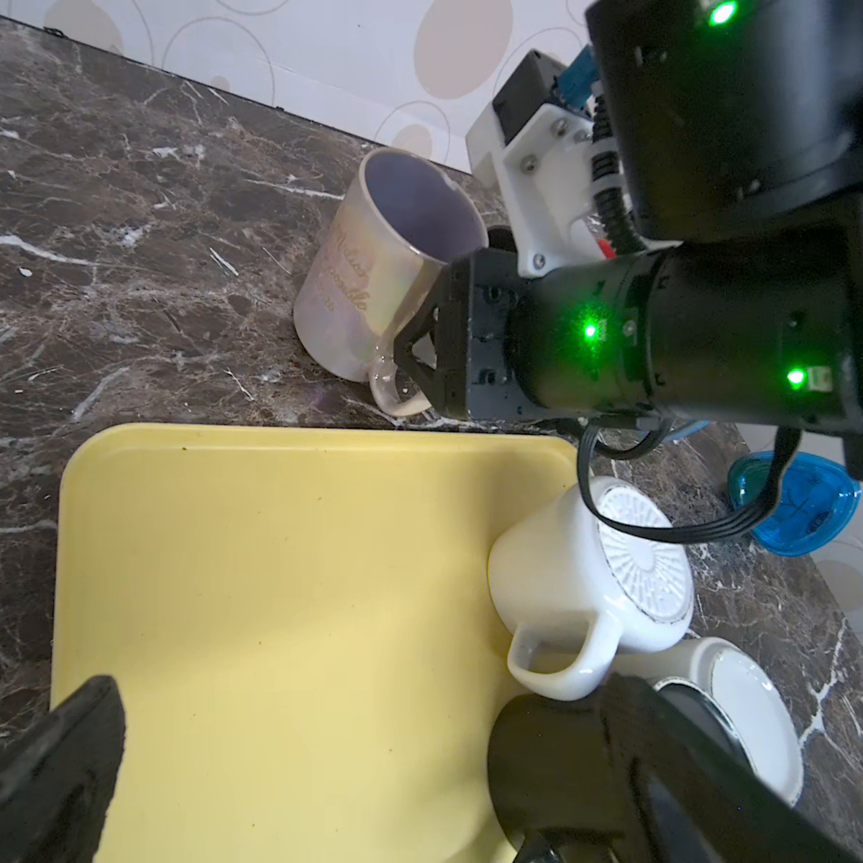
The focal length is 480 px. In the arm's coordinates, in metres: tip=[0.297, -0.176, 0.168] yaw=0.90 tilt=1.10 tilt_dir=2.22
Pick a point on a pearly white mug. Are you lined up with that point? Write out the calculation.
Pearly white mug: pixel (589, 588)
Where the gripper would land if lowered straight down: (202, 743)
Offset right in the image: about 0.167 m
Offset up in the image: about 0.063 m
Image right, in the arm's axes = (cos(yaw), sin(yaw)) = (cos(0.90), sin(0.90)) = (0.622, 0.783)
Image up, in the arm's axes = (-sin(yaw), cos(yaw)) = (-0.783, 0.622)
Move = offset right * image right + offset up * image up = 0.167 * (0.622, 0.783) + 0.063 * (-0.783, 0.622) = (0.055, 0.170) m
Goal = tip + move = (0.297, -0.176) + (0.055, 0.170) = (0.352, -0.006) m
Distance to move = sqrt(0.055^2 + 0.170^2) = 0.179 m
Lined up (within 0.02 m)? 0.179 >= 0.02, so no
